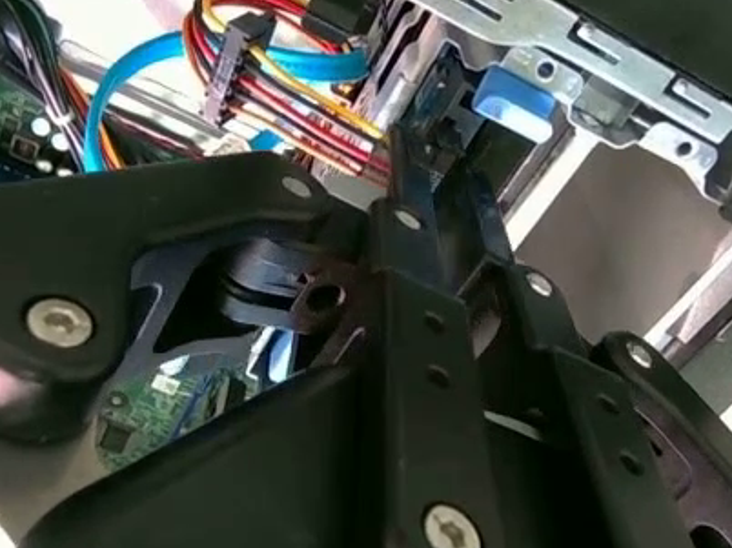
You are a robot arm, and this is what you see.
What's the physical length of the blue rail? Around 0.6 inches
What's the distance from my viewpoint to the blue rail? Around 5.6 inches
